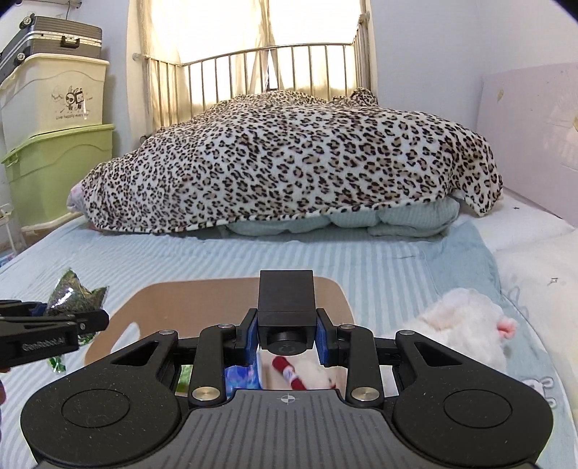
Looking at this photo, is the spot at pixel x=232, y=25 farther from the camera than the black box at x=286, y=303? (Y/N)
Y
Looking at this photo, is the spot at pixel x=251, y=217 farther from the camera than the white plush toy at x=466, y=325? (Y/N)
Y
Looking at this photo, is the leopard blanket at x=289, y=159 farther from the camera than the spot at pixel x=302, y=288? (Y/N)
Y
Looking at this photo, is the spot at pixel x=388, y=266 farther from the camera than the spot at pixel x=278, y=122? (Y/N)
N
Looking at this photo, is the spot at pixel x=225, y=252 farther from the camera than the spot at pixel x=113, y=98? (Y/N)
N
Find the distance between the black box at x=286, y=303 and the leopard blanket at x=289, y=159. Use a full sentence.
The actual distance between the black box at x=286, y=303 and the leopard blanket at x=289, y=159 is close to 59.3 cm.
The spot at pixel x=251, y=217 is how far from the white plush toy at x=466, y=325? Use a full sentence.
The actual distance between the white plush toy at x=466, y=325 and the spot at pixel x=251, y=217 is close to 61.1 cm.
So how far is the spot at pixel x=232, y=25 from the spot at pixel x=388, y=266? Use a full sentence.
In the real scene, the spot at pixel x=232, y=25 and the spot at pixel x=388, y=266 are separated by 209.4 cm, point to point.
